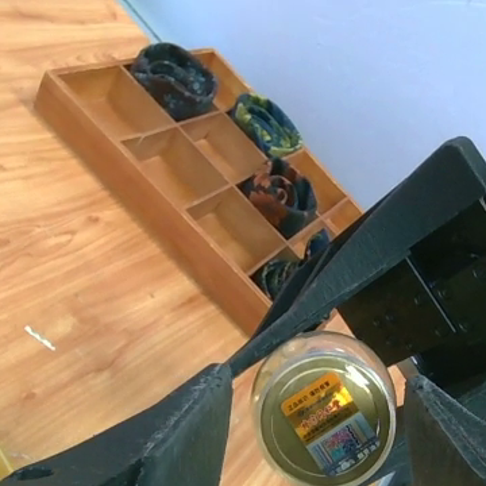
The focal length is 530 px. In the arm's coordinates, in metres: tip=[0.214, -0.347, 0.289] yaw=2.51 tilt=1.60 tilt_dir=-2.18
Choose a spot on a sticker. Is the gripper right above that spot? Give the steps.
Sticker: at (330, 424)
Going straight down, the gripper lands at: (316, 383)
Error right in the image ≈ 0.007 m
Error up in the image ≈ -0.010 m
Image right, in the arm's axes = (cos(yaw), sin(yaw)) = (cos(2.51), sin(2.51)) = (-0.807, 0.590)
Image up, in the arm's axes = (-sin(yaw), cos(yaw)) = (-0.590, -0.807)
Move = error right · image right + error up · image up = 0.007 · (-0.807, 0.590) + (-0.010) · (-0.590, -0.807) = (0.000, 0.012) m
Target = tip + move = (0.214, -0.347) + (0.000, 0.012) = (0.214, -0.335) m
Length of the move = √(0.000² + 0.012²) = 0.012 m
Lined up (within 0.02 m)? 0.012 < 0.02, so yes
